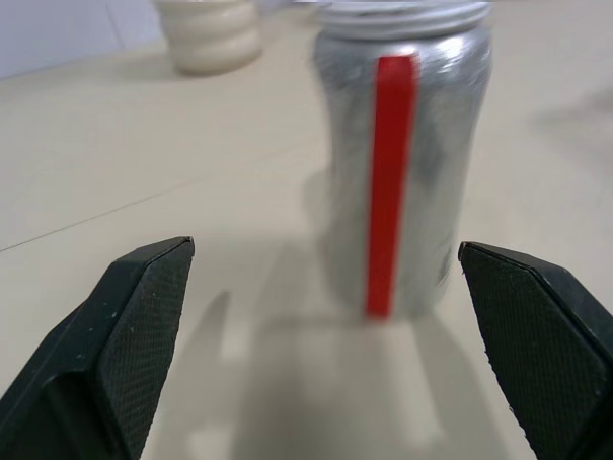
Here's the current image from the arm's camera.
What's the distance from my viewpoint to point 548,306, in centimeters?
~6.9 cm
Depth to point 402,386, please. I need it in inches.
~4.7 in
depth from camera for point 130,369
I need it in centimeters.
~6.5 cm
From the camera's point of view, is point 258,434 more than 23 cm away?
nope
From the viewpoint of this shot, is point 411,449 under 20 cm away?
yep
